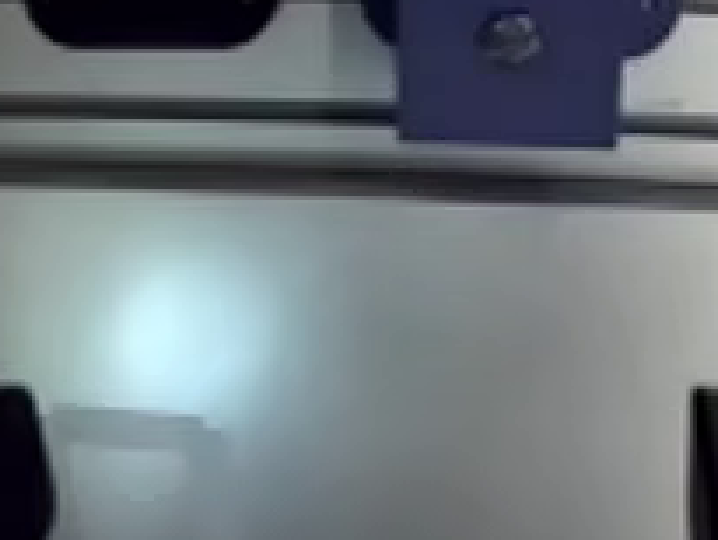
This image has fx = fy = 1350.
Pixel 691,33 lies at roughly forty-nine centimetres from the camera.
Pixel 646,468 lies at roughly fifty-six centimetres from the camera.
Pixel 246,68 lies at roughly fifty-three centimetres from the camera.
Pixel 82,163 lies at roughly fifty-five centimetres from the camera.
